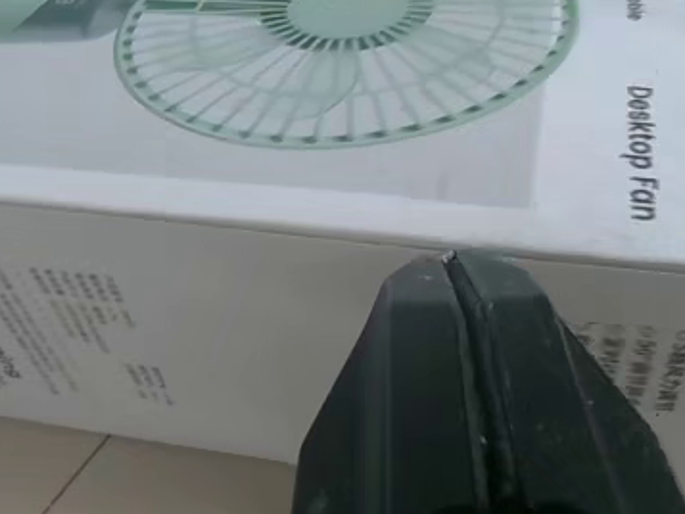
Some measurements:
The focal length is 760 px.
The distance from the camera to pixel 79,133 is 6.2 inches.
The camera is separated from pixel 365,215 by 5.1 inches.
The estimated depth of pixel 624,409 from the camera is 2.6 inches.
In this photo, of pixel 83,89 and pixel 626,445, the one closer to the camera is pixel 626,445.
distance from pixel 624,409 to pixel 83,89 is roughly 5.6 inches
The distance from the camera to pixel 407,64 is 6.3 inches.
The 3D distance between pixel 407,64 and pixel 626,445 comes to 4.4 inches.
